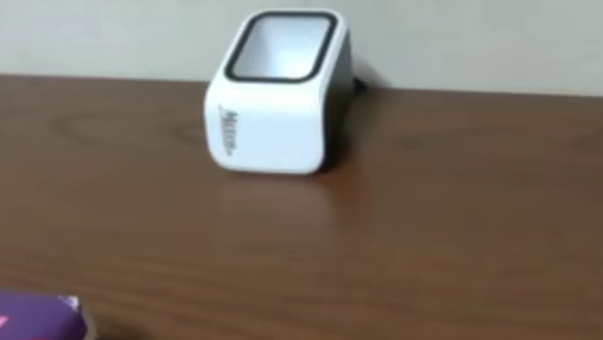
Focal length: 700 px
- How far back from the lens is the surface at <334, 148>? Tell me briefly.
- Looking through the camera, the surface at <334, 148> is about 53.6 cm away.
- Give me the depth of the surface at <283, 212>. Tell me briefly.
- Seen from the camera, the surface at <283, 212> lies at a depth of 46.8 cm.
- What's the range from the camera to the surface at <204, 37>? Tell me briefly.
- The camera sees the surface at <204, 37> at a depth of 67.5 cm.
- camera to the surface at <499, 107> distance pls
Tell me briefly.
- The surface at <499, 107> sits 56.8 cm from the camera.
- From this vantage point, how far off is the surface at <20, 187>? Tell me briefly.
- Seen from the camera, the surface at <20, 187> lies at a depth of 54.7 cm.
